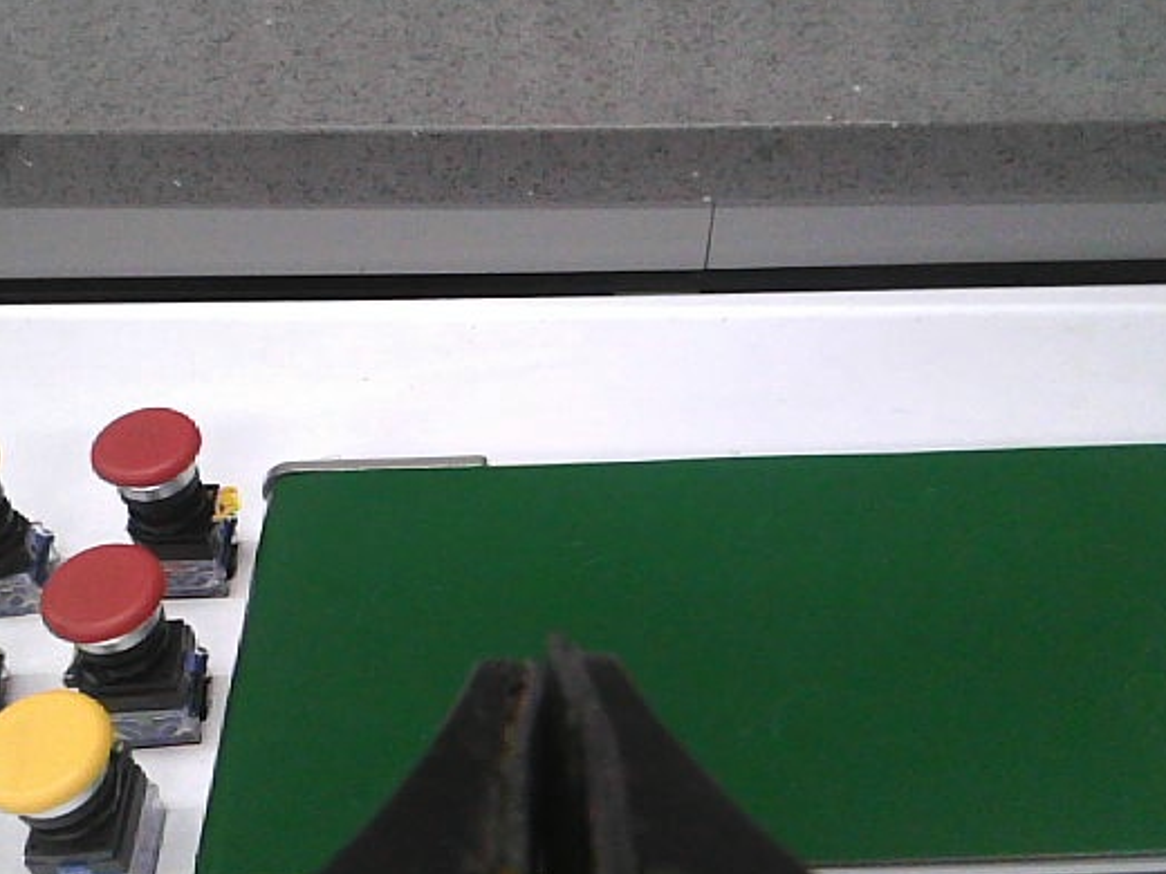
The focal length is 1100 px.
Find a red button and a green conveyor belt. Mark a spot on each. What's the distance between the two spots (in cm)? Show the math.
Red button: at (144, 447), depth ≈ 39.1 cm
Green conveyor belt: at (931, 655), depth ≈ 33.2 cm
Difference across the image ≈ 26.5 cm
Depth difference = 39.1 − 33.2 = 5.9 cm
Distance = √(difference across the image² + depth difference²) = √(26.5² + 5.9²) = 27.1 cm
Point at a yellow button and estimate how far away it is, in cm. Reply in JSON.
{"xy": [39, 756], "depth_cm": 30.8}
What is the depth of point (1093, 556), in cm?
35.6
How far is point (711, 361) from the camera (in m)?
0.532
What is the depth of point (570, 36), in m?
0.557
